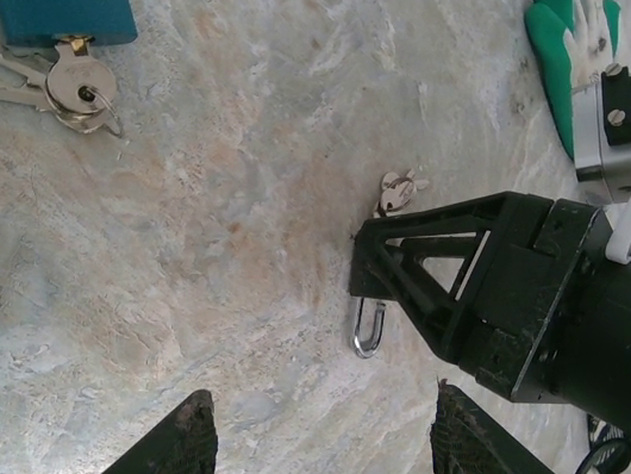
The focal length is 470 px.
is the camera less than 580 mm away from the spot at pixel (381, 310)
Yes
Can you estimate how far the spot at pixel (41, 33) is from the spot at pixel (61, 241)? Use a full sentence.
Going straight from the spot at pixel (61, 241) to the spot at pixel (41, 33) covers 62 mm.
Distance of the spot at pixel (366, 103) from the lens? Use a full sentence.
The range from the camera to the spot at pixel (366, 103) is 237 mm.
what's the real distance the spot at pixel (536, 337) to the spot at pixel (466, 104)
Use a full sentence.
The real-world distance between the spot at pixel (536, 337) and the spot at pixel (466, 104) is approximately 195 mm.
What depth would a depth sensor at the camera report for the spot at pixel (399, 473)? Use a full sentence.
Along the camera's viewing axis, the spot at pixel (399, 473) is 262 mm out.
